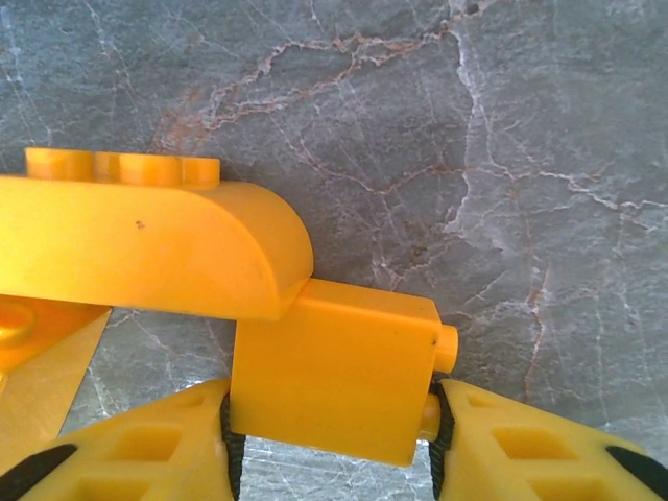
<question>how far away is the spot at (640, 31) from the camera in this shot
In inches, please. Digits only.</question>
<answer>3.0</answer>
<question>Depth reading at the small orange block @ (334, 381), in inches? Digits only.</question>
<answer>3.1</answer>
<question>How far does the spot at (292, 44) lie from the point of view of this shot, in inches? Digits only.</question>
<answer>3.2</answer>
<question>Depth reading at the spot at (373, 387), in inches? Digits only.</question>
<answer>3.1</answer>
<question>What depth does the camera see the spot at (313, 152) at, in inches? Digits only.</question>
<answer>3.4</answer>
<question>depth of the spot at (597, 80)
In inches, please. Digits only.</question>
<answer>3.1</answer>
